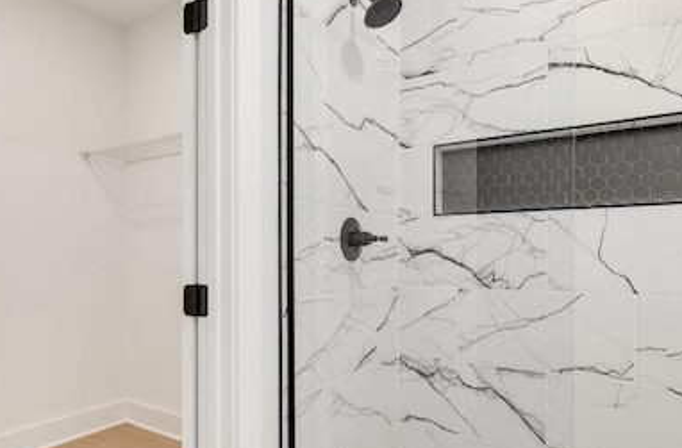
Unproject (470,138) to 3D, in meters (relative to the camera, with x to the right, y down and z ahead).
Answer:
(0.34, -0.22, 1.34)

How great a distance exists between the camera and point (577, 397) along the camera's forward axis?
1665 mm

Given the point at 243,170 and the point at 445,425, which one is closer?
the point at 243,170

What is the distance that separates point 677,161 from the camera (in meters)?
1.59

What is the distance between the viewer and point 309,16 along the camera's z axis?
1.45 metres

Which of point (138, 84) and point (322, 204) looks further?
point (138, 84)

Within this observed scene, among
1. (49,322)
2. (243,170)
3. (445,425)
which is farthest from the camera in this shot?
(49,322)

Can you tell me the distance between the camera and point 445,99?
1.41m

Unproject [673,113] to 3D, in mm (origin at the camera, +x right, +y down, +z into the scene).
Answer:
(1015, -334, 1584)

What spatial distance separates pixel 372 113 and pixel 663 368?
1.19 meters

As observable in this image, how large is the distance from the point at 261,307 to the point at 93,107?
232 cm

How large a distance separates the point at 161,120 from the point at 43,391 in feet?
5.55

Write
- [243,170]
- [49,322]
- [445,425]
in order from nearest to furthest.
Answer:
[243,170]
[445,425]
[49,322]

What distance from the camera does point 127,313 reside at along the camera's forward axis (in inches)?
120

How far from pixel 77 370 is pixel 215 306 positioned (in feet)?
7.03

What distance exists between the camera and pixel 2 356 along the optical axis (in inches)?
97.8

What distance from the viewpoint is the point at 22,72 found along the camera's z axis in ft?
8.63

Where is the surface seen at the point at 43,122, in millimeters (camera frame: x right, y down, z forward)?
(-1663, -562, 2715)

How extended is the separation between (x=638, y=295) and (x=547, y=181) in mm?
600

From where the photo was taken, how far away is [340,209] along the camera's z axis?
1490 millimetres

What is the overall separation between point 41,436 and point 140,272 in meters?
1.04

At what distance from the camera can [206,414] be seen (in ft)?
3.99

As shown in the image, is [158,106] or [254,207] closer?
[254,207]
